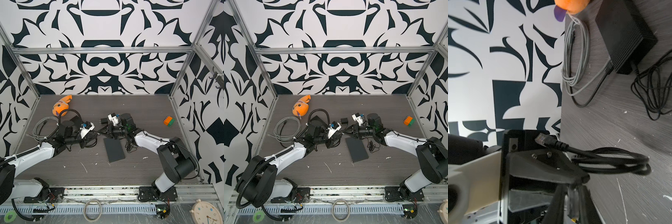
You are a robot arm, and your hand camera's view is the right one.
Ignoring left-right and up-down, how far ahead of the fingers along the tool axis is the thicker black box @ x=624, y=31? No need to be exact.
0.19 metres along the approach axis.
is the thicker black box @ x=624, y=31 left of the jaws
No.
